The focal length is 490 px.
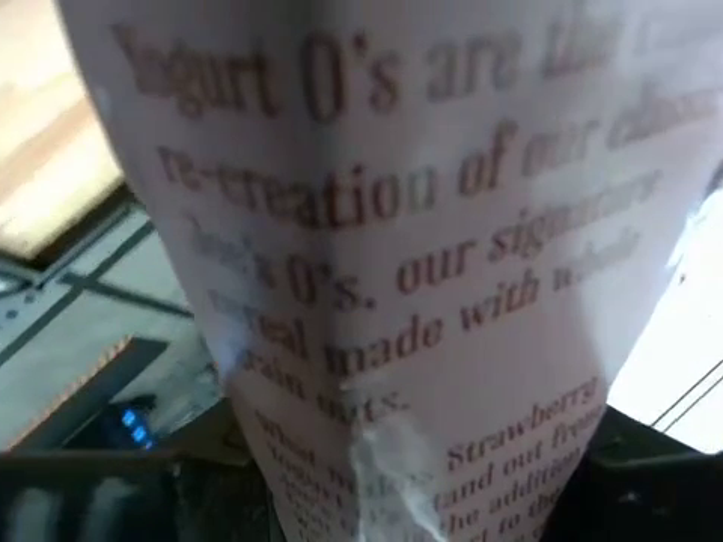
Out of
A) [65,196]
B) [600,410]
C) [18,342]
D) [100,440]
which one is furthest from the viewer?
[100,440]

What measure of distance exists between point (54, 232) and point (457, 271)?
1.518 feet

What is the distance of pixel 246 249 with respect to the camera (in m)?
0.04

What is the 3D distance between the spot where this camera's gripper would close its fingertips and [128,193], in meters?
0.40

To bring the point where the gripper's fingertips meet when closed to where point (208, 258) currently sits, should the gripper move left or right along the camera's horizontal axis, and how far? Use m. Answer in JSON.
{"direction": "left", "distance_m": 0.021}

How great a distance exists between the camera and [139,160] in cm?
4.4

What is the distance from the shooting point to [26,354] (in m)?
1.94

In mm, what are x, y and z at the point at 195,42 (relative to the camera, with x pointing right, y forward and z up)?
(-12, 35, 16)

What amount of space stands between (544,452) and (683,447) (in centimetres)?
1.6

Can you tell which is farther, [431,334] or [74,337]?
[74,337]

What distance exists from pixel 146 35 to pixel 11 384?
2.53 m

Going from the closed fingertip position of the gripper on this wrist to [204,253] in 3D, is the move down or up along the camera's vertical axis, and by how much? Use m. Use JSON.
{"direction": "up", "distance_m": 0.021}

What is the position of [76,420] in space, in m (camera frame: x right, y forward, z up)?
(-1.605, 2.661, -0.841)

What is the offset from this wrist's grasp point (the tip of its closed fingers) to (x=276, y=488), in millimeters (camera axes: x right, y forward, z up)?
(-18, -44, -10)

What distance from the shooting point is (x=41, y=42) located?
29.7cm

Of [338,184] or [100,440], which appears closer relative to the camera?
[338,184]

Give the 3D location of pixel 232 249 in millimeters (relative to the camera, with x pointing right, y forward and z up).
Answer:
(-12, 45, 2)

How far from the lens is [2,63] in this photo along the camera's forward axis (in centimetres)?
28.9

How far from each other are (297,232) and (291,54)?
0.01 meters

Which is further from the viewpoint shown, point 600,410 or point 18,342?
point 18,342

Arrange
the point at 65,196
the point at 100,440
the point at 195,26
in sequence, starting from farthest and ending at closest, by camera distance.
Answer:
the point at 100,440 > the point at 65,196 > the point at 195,26

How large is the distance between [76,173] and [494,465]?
42.5 centimetres

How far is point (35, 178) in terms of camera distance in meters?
0.36

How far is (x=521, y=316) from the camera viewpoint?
5.0cm

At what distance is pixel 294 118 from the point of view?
0.119ft

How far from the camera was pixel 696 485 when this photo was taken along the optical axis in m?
0.05

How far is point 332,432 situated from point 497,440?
0.02 metres
